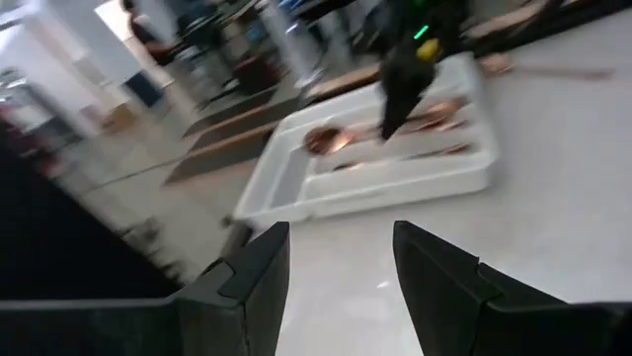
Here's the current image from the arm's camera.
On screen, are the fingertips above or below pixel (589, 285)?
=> above
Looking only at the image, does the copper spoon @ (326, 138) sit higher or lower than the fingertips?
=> higher
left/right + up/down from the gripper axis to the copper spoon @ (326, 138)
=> 0.1 centimeters to the left and 4.0 centimeters down
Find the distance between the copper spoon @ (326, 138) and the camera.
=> 43.8 centimeters
